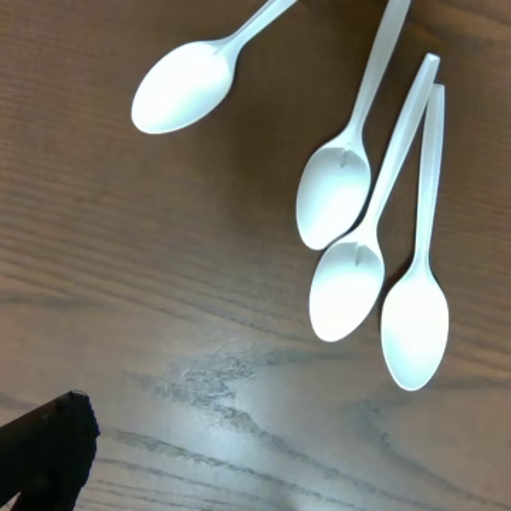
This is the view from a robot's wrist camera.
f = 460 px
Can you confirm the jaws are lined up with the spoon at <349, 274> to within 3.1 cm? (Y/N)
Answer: N
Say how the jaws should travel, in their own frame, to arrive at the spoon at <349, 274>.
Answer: 2.6 cm right / 4.9 cm down / 15.4 cm forward
